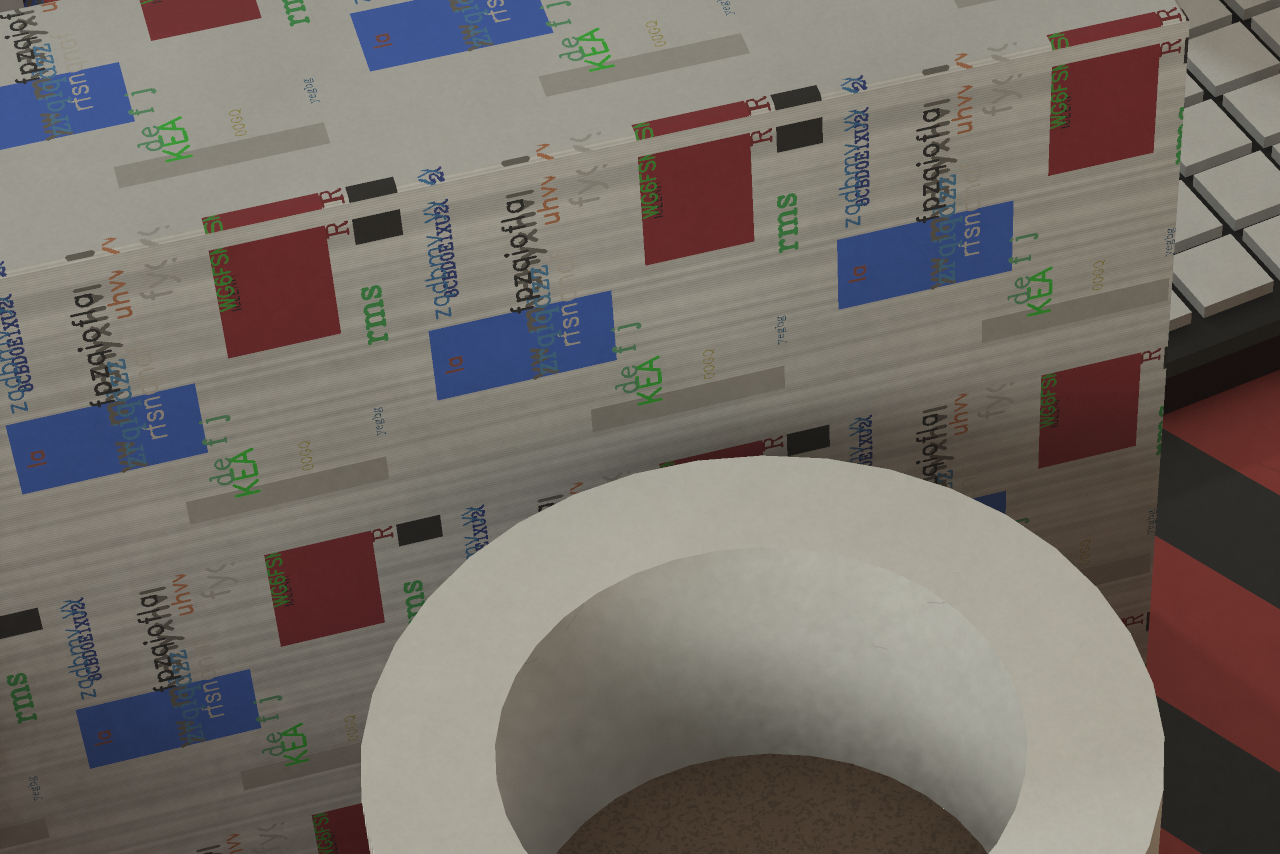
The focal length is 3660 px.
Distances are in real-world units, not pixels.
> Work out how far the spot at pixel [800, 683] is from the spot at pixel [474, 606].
I get 58 millimeters.
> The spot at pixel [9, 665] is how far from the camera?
Looks like 576 millimeters.
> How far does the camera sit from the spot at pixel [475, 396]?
The depth is 564 millimeters.
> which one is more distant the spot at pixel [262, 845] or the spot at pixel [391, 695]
The spot at pixel [262, 845], I'd say.
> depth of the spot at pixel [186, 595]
Approximately 576 millimeters.
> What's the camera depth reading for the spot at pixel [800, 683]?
I'd estimate 571 millimeters.
